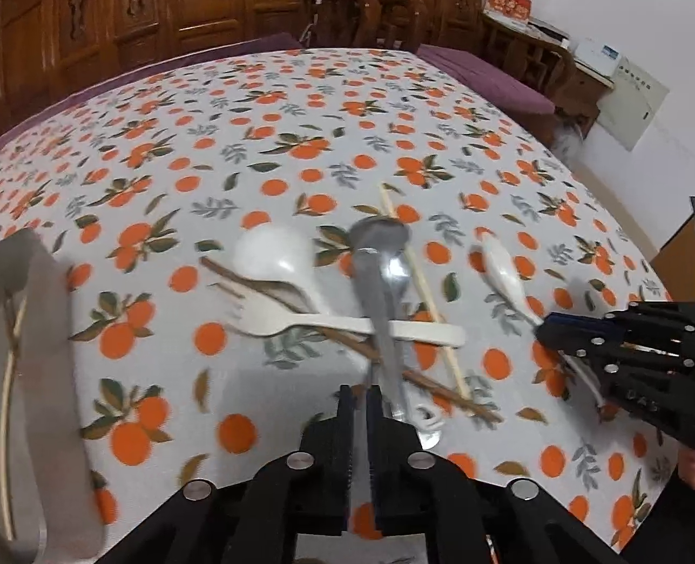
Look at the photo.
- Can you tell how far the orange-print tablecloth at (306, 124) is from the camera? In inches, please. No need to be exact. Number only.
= 13
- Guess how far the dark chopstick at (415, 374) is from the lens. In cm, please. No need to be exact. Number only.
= 18
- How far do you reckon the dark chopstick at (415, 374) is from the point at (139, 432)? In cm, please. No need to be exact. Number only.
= 16
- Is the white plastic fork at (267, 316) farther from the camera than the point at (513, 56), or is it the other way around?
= point at (513, 56)
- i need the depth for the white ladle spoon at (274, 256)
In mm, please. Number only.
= 201
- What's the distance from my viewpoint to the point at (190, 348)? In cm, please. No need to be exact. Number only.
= 17
